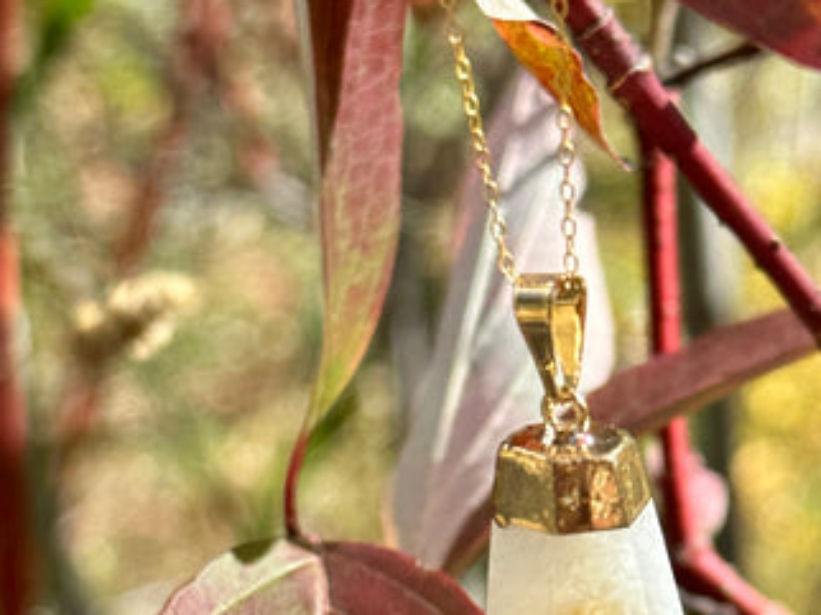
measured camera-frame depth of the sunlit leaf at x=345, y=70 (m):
0.156
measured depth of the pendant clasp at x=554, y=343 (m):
0.151
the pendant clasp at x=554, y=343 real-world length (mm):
11
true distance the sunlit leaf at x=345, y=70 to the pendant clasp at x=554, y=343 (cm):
2.5
